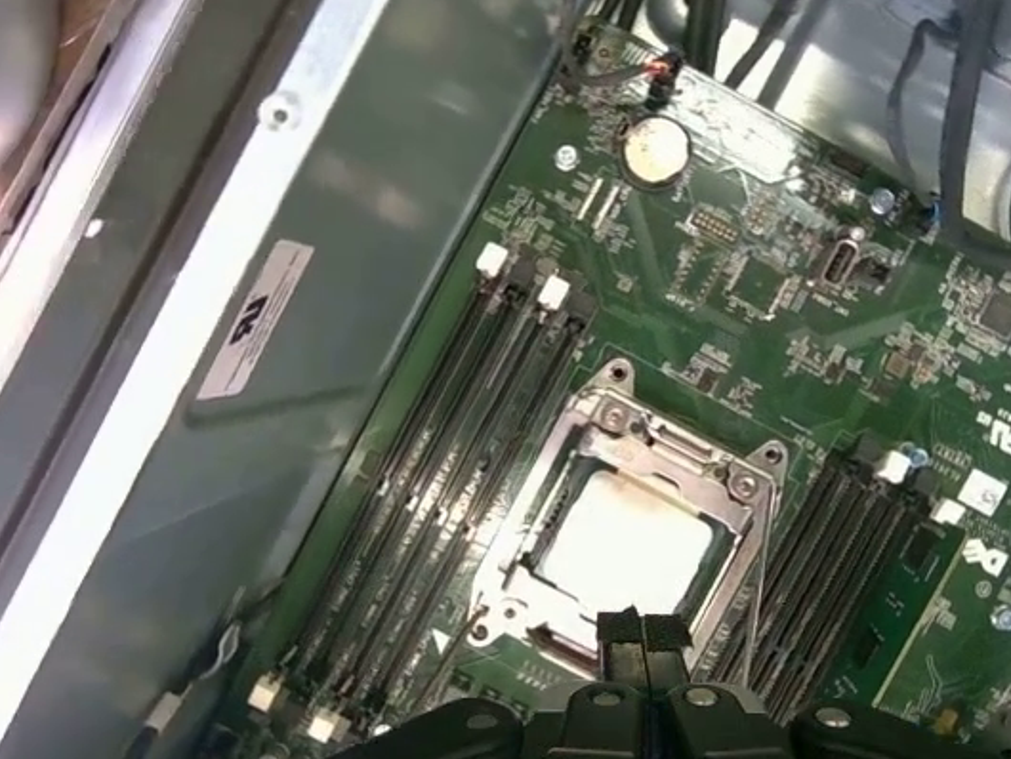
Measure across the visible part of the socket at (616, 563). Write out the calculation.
True span ≈ 8.5 cm
Edge pixels: (563, 664), (687, 430)
Span in the image = √((687 − 563)² + (664 − 430)²) = 265 px
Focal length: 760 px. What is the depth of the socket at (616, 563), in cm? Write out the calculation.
Depth = focal length × true span / span in the image = 760 × 8.5 / 265 = 24.4 cm
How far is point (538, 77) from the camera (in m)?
0.234
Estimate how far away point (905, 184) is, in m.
0.243
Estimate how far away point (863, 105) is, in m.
0.256
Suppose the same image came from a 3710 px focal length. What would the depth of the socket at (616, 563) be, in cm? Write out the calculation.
Depth = focal length × true span / span in the image = 3710 × 8.5 / 265 = 119.0 cm
